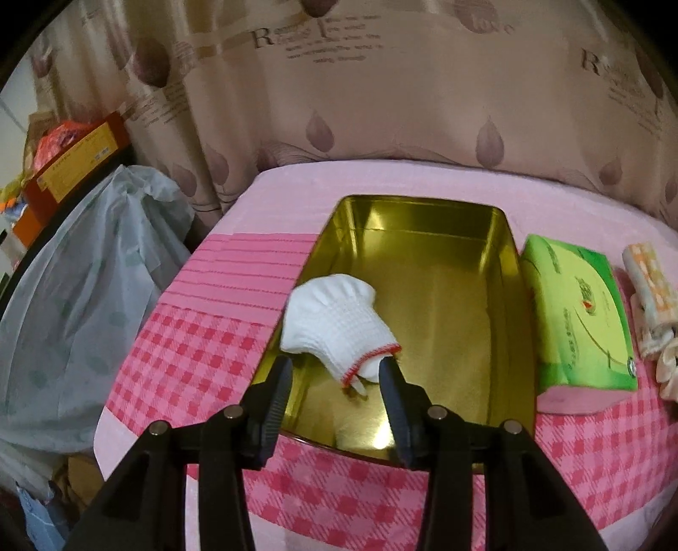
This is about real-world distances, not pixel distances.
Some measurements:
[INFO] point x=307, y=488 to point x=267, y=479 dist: 3.2 cm.
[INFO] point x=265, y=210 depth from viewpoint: 37.9 cm.
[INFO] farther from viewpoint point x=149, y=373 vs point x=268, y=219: Point x=268, y=219.
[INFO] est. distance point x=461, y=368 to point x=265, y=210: 34.0 cm.
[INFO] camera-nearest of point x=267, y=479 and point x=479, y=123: Point x=267, y=479.
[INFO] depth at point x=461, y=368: 18.0 cm.
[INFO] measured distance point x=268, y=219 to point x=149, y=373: 26.2 cm.
